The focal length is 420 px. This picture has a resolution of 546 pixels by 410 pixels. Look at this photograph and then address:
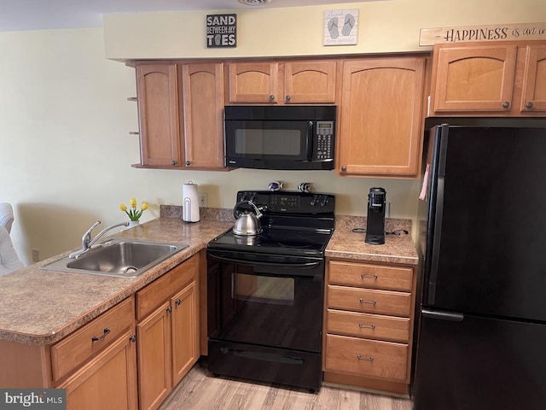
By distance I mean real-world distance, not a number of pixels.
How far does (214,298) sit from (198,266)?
0.22 metres

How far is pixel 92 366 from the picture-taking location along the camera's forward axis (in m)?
1.58

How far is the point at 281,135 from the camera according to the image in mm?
2490

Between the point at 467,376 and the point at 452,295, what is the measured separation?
425mm

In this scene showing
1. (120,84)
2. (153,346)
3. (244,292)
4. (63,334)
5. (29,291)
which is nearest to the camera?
(63,334)

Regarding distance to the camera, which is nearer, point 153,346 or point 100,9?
point 153,346

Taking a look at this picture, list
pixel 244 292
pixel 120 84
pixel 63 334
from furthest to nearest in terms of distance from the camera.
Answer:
pixel 120 84 → pixel 244 292 → pixel 63 334

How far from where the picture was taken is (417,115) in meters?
2.35

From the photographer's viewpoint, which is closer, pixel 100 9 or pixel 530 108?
pixel 530 108

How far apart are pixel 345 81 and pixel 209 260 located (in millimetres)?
1308

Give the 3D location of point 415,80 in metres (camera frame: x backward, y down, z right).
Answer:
(-2.32, -0.69, 0.79)

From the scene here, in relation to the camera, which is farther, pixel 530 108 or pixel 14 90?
pixel 14 90

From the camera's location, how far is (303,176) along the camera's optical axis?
2859 mm

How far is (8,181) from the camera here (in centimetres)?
343

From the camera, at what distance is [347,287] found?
7.62ft

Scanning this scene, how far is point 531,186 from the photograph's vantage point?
186cm

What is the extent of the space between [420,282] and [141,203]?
2.08 meters

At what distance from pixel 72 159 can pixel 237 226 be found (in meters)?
1.57

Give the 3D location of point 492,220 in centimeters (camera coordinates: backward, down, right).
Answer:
(-193, 7, 102)

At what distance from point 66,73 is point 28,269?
1.83 meters

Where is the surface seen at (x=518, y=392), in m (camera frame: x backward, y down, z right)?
(-2.02, 0.91, 1.19)

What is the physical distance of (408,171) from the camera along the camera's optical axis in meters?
2.41

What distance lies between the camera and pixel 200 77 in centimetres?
258
